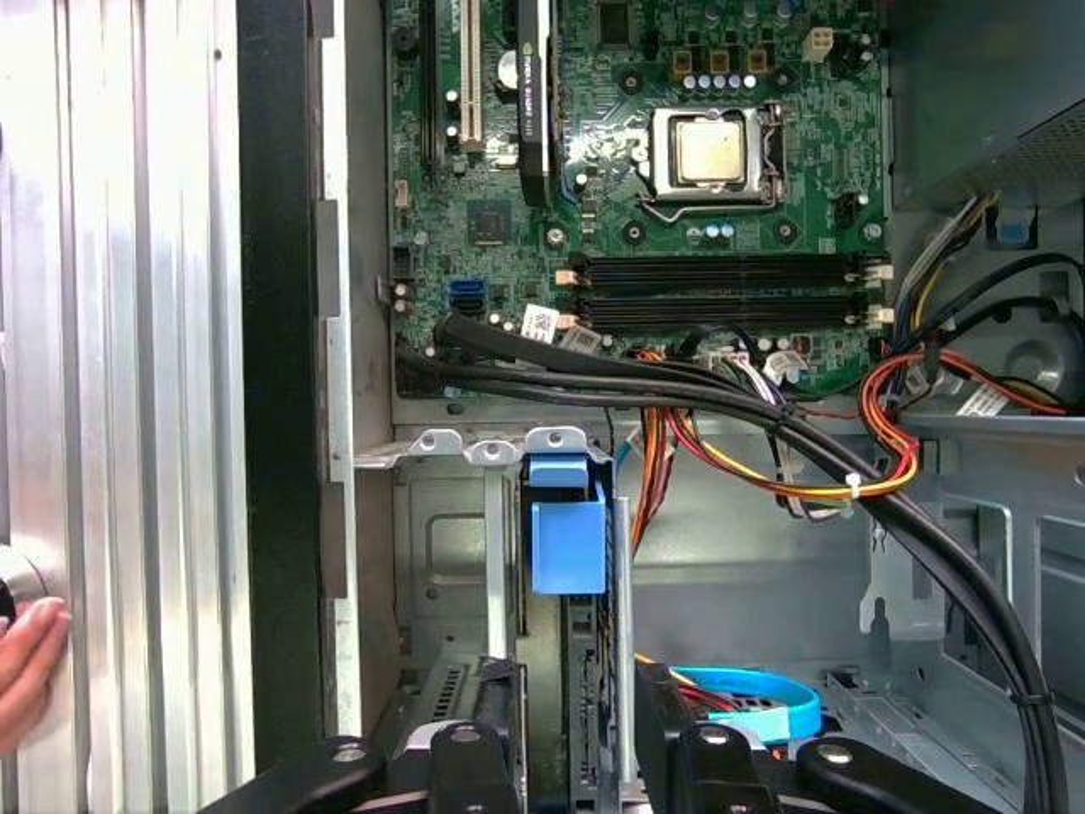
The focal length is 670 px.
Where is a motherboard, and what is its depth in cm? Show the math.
Location: (623, 177)
Edges: (390, 195), (882, 195)
Apparent size = 882 - 390 = 492 px
True size ~ 24.4 cm
Distance from the camera = focal length * true size / apparent size = 670 * 24.4 / 492 = 33.2 cm
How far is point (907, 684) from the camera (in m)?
0.32
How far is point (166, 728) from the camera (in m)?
0.35
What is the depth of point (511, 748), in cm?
11.1
